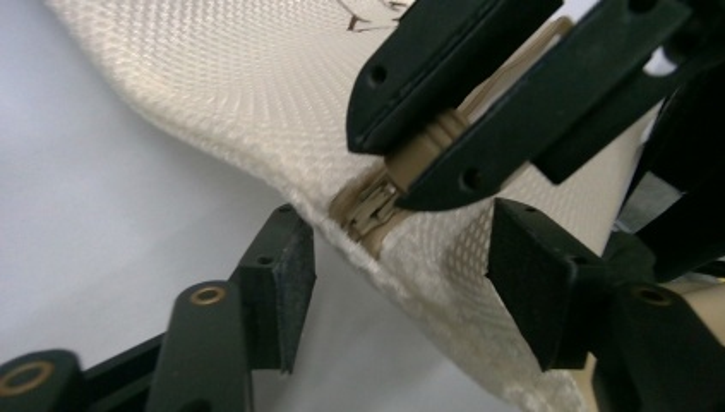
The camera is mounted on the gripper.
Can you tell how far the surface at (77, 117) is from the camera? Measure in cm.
13.4
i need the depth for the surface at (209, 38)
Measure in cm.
14.2
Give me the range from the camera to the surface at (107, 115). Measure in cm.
13.8
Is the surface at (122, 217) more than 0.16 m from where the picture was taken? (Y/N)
N.
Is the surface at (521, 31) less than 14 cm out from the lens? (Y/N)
Y.
